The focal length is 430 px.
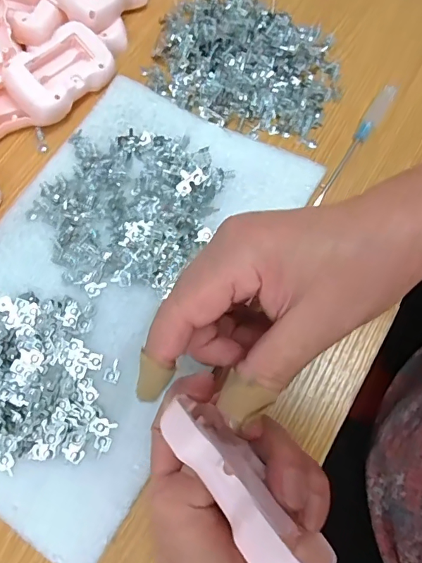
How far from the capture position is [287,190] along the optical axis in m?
0.324

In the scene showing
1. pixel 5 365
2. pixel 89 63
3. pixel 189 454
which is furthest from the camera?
pixel 89 63

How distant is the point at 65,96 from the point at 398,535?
15.98 inches

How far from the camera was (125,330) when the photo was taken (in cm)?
28.1

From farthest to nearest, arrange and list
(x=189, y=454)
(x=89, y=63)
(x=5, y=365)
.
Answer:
(x=89, y=63) > (x=5, y=365) > (x=189, y=454)

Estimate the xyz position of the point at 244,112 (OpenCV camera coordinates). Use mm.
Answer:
(25, -135, 347)

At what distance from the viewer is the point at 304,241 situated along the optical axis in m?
0.192

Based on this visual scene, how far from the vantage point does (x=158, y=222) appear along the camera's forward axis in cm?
30.1

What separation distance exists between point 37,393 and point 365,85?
34.0 centimetres

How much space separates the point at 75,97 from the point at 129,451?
26.9 cm

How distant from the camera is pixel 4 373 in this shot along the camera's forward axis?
26.3cm

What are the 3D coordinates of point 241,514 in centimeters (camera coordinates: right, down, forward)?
(1.1, 8.6, 16.4)

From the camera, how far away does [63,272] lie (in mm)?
291

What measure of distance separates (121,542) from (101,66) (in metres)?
0.341

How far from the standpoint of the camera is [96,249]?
296 millimetres

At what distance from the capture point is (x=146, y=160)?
1.051 ft

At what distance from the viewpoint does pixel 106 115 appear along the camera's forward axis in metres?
0.341

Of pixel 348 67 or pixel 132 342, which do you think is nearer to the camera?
pixel 132 342

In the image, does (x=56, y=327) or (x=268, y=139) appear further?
(x=268, y=139)

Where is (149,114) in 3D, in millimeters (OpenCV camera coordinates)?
(-50, -135, 341)

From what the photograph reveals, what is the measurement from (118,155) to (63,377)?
168mm

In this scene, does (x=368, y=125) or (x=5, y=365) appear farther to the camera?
(x=368, y=125)

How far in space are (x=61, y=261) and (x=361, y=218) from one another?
195 mm
